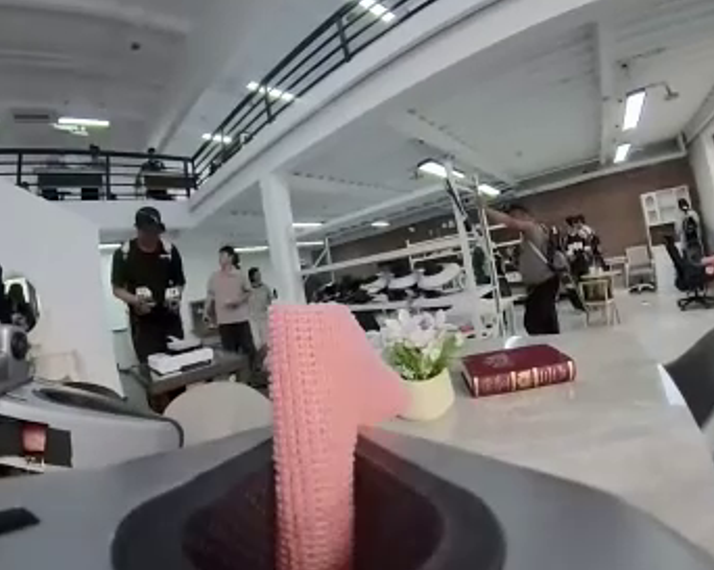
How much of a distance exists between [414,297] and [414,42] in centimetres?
202.3

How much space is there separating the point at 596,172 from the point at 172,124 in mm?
7130

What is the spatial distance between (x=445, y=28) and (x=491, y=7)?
0.365m

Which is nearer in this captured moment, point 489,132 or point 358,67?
point 358,67

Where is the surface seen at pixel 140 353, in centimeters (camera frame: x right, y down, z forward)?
(-151.5, 51.0, 190.8)

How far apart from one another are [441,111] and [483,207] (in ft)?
4.641

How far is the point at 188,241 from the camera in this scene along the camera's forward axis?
16.226ft

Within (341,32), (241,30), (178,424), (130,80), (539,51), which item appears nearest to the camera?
(178,424)

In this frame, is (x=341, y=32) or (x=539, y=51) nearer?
(x=539, y=51)

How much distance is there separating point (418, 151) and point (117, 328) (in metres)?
4.618

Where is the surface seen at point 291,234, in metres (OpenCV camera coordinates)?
(-0.750, -0.575, 3.519)

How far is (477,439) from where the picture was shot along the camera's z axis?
18.91 inches

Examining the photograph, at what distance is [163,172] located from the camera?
455.9 centimetres

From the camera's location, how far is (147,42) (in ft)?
10.248

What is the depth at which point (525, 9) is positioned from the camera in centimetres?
151.8

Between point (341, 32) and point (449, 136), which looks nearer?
point (341, 32)

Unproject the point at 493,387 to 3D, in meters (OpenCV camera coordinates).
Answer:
(0.287, 0.214, 0.628)

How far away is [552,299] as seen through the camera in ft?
9.091

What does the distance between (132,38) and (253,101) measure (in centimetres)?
206.8

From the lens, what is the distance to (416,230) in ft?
20.829

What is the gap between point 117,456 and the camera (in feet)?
0.413

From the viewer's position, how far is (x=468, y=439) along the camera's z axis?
0.486 metres

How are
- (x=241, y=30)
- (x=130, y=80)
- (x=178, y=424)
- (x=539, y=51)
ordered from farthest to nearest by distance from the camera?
(x=130, y=80) > (x=241, y=30) > (x=539, y=51) > (x=178, y=424)
